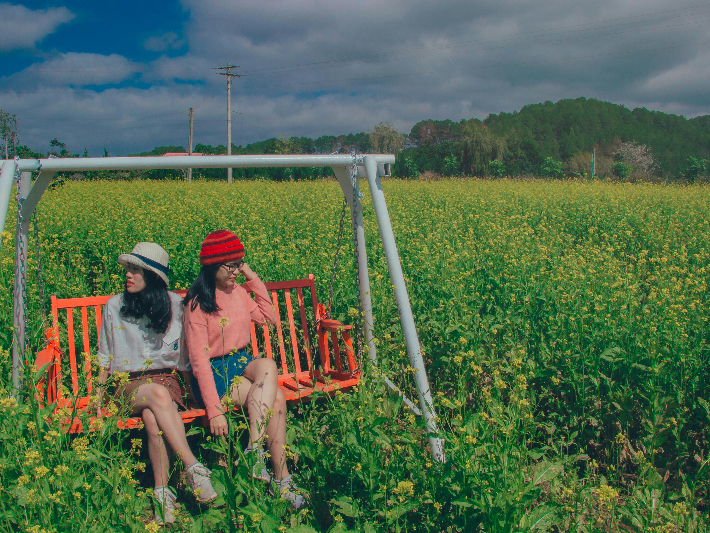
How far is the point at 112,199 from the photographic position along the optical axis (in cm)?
1341

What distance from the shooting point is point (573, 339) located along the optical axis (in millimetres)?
3212

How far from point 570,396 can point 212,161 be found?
104 inches

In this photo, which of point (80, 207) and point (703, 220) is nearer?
point (703, 220)

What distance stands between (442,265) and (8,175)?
3.61m

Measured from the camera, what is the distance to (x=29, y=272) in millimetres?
4543

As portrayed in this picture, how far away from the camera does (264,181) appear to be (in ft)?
81.7

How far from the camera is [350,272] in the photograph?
440cm

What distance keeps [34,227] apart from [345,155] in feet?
7.94

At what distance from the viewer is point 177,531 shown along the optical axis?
201 centimetres

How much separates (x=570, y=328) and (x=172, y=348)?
2657 mm

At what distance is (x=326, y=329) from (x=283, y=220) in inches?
251

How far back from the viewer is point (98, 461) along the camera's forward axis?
178cm

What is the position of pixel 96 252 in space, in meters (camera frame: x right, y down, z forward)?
(-3.51, -0.19, 6.46)

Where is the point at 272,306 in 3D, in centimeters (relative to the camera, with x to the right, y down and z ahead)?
(-56, 27, 328)

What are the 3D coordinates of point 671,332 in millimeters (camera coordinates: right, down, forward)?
(1992, 418, 3043)

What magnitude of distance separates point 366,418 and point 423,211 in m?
9.51

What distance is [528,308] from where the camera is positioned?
3.82 m

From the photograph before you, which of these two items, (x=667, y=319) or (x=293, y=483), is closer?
(x=293, y=483)

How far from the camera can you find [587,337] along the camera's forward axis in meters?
3.12

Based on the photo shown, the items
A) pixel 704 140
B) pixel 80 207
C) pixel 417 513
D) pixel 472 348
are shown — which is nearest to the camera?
pixel 417 513

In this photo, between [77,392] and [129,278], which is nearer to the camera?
[77,392]

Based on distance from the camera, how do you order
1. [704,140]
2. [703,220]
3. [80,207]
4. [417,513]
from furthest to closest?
[704,140], [80,207], [703,220], [417,513]
